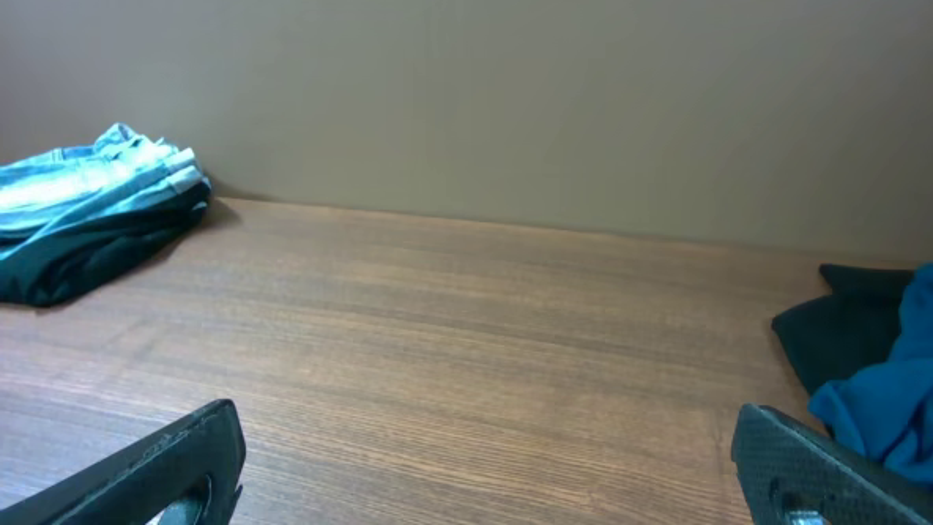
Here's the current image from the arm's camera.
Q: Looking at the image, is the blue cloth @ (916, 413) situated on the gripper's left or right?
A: right
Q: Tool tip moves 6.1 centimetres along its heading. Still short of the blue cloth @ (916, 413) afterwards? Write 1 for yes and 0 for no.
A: 1
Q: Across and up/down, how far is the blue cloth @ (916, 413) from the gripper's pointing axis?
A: right by 22.2 centimetres, down by 12.6 centimetres
